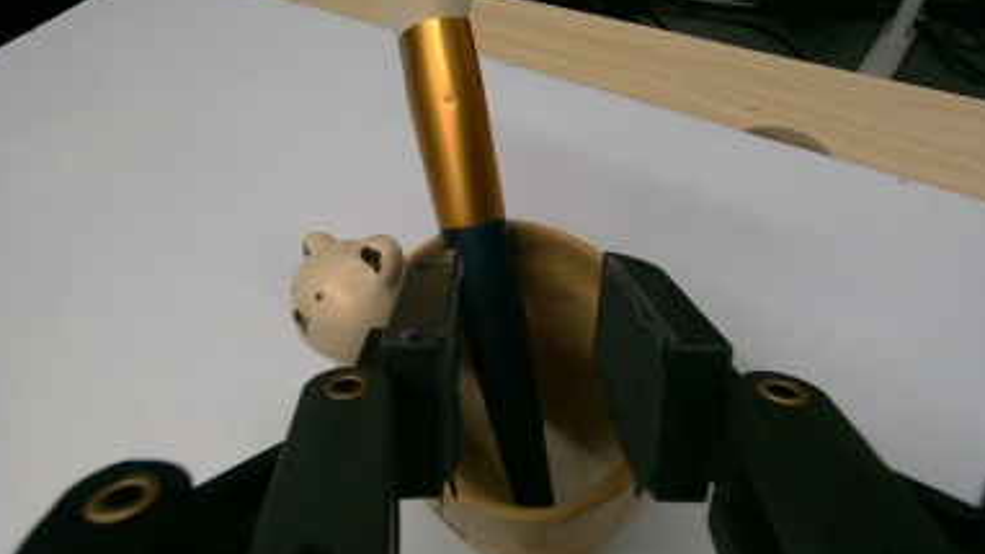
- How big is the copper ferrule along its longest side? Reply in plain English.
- That's around 38 mm.
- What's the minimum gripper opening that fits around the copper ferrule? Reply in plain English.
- About 14 mm.
